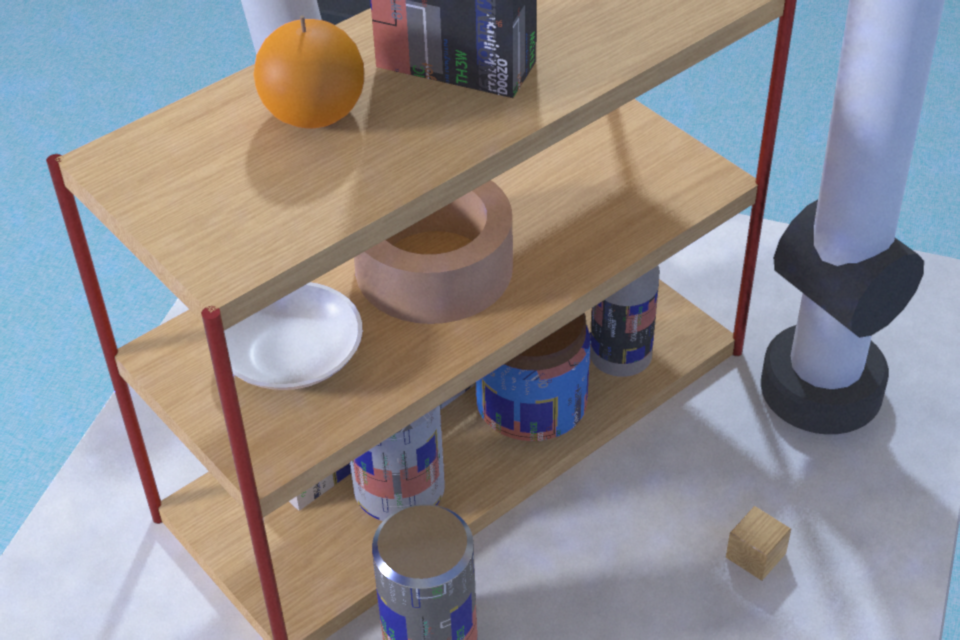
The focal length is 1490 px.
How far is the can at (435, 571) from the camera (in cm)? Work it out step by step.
Actual span ≈ 6.4 cm
Edge pixels: (375, 574), (474, 570)
Span in pixels = √((474 − 375)² + (574 − 570)²) = 99 px
Depth = focal length × actual span / span in pixels = 1490 × 6.4 / 99 = 96.3 cm
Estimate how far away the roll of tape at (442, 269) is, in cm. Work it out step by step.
Actual span ≈ 10.7 cm
Edge pixels: (376, 307), (512, 230)
Span in pixels = √((512 − 376)² + (307 − 230)²) = 156 px
Depth = focal length × actual span / span in pixels = 1490 × 10.7 / 156 = 102.2 cm
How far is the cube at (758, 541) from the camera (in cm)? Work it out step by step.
Actual span ≈ 4.2 cm
Edge pixels: (742, 567), (773, 518)
Span in pixels = √((773 − 742)² + (567 − 518)²) = 58 px
Depth = focal length × actual span / span in pixels = 1490 × 4.2 / 58 = 107.9 cm
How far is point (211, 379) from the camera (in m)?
0.978
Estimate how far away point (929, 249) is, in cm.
245.8
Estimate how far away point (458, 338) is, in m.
1.000
